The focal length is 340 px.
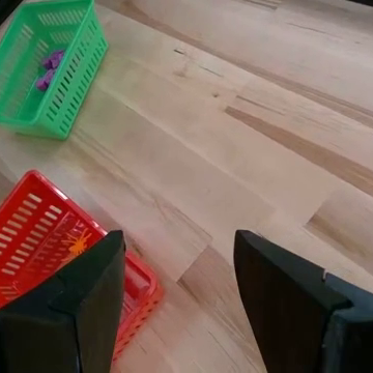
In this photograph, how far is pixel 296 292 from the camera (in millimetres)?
70

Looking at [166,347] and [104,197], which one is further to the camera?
[104,197]

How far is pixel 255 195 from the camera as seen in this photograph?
0.26 meters

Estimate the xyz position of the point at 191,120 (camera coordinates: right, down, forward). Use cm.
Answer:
(0.3, -6.0, 30.6)

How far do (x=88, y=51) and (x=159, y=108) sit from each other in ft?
0.34

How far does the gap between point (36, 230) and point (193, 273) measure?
147 mm

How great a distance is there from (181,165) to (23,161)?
0.19 metres

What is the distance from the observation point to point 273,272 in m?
0.08

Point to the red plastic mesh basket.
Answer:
[33, 259]

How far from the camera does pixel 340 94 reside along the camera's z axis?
0.27 m

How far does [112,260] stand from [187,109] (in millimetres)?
248

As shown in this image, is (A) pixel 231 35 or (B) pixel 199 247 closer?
(B) pixel 199 247

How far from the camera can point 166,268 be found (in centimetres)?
26.1

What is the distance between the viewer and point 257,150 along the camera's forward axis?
27.5 cm

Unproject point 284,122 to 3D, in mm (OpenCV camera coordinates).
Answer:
(77, -51, 277)

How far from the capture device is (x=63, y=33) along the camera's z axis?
14.66 inches

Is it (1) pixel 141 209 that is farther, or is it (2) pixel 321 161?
(1) pixel 141 209

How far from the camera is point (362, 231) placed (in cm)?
23.1
